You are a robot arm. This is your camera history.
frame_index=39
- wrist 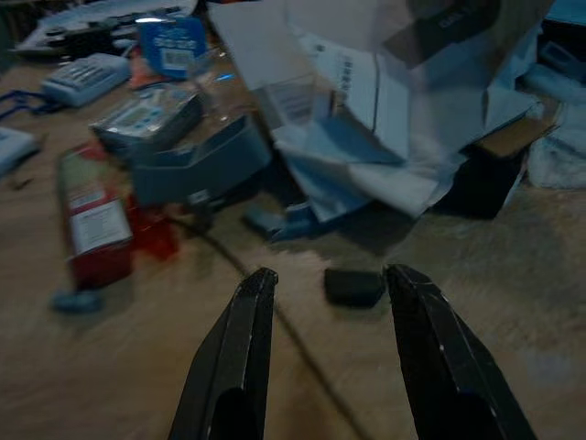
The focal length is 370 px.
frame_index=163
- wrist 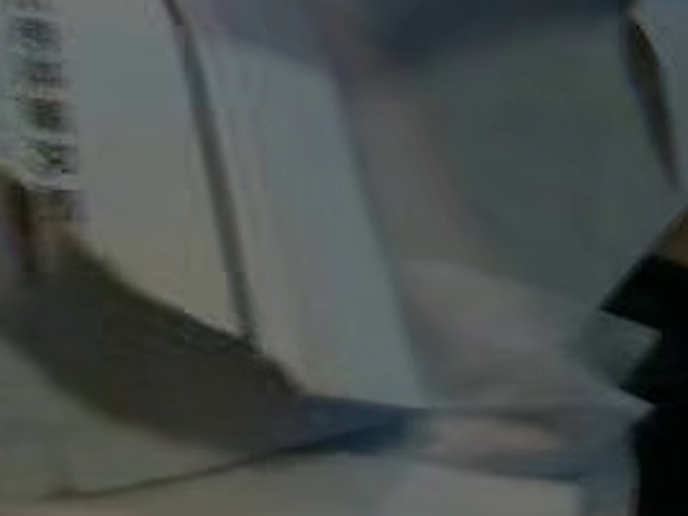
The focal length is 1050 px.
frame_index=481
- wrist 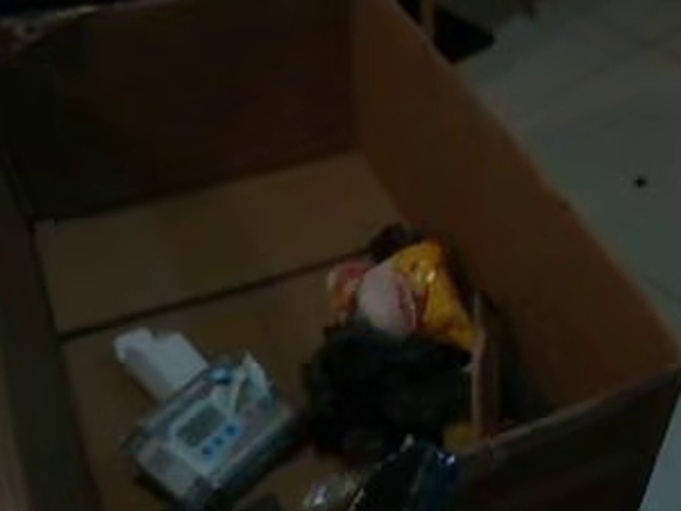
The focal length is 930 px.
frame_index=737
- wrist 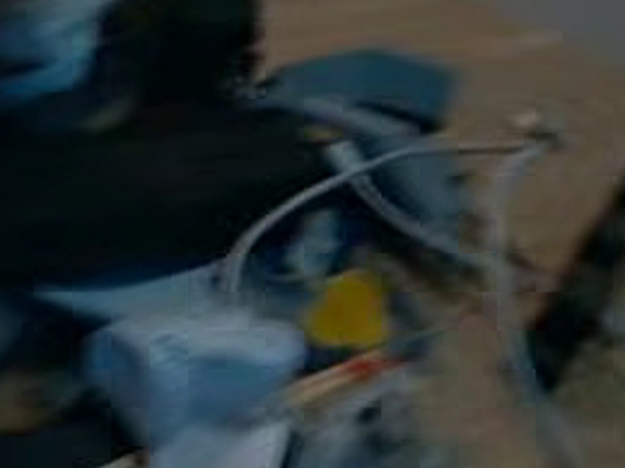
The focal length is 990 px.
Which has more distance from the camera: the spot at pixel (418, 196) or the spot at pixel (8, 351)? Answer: The spot at pixel (418, 196)
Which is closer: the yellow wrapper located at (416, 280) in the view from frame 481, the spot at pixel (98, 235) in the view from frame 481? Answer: The yellow wrapper located at (416, 280) in the view from frame 481
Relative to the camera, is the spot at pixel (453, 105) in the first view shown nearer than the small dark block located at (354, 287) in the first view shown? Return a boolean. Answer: False
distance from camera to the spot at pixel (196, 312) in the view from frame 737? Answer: 12.1in
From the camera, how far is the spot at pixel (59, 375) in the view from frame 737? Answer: 12.7in
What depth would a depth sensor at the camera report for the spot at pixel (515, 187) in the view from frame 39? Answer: 9.2in
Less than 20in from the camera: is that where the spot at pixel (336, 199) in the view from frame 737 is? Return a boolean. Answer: True
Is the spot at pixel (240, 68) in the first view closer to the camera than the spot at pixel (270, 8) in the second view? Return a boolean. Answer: False
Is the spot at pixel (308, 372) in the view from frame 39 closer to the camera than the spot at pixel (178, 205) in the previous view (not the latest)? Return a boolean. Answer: True
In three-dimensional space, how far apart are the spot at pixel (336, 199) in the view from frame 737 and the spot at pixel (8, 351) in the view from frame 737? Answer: 6.4in
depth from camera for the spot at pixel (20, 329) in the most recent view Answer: 12.3in
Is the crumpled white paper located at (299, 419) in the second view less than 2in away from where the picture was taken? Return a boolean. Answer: False
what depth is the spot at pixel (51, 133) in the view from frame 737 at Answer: 15.1in
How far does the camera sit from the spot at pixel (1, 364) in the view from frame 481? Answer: 17.4in
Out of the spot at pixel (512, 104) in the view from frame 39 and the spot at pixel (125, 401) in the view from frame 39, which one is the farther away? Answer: The spot at pixel (512, 104) in the view from frame 39
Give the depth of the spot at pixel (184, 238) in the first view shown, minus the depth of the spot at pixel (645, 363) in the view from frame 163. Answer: 3.9in
